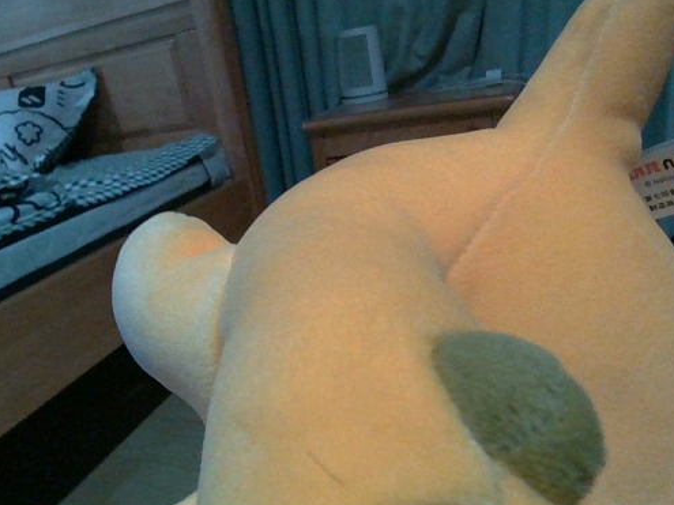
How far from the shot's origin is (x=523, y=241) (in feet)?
0.41

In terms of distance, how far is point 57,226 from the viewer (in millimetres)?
845

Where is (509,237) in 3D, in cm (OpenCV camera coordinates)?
(3.9, -0.3, 12.6)

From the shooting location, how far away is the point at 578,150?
14.8cm

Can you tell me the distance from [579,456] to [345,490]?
31mm

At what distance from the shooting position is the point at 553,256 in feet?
0.41

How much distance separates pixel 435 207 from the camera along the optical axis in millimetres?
122

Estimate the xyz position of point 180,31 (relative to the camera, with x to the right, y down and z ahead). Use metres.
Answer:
(-0.294, -0.413, 1.018)

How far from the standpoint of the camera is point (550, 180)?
0.14 meters

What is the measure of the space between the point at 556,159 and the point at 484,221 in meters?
0.03

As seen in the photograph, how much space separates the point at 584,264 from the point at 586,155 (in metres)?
0.04

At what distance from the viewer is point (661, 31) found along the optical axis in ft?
0.51

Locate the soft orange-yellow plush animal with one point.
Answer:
[410, 362]

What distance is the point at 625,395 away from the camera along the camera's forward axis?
0.12m

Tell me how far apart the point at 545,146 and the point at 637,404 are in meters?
0.07
